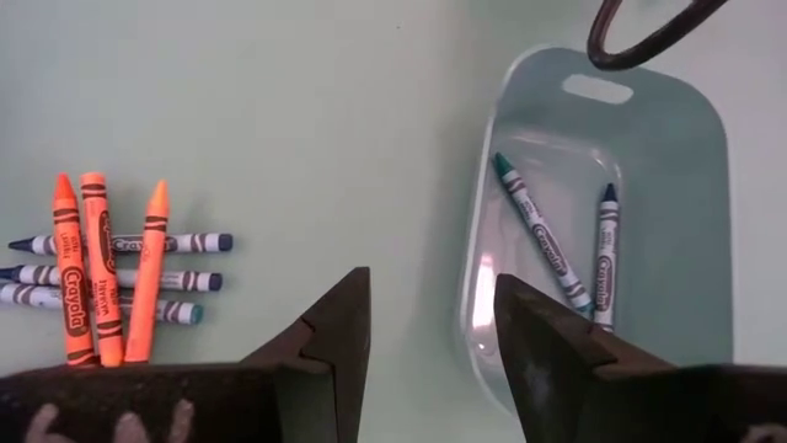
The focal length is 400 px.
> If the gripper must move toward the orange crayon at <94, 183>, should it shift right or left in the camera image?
left
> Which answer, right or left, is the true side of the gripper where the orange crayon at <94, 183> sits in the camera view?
left
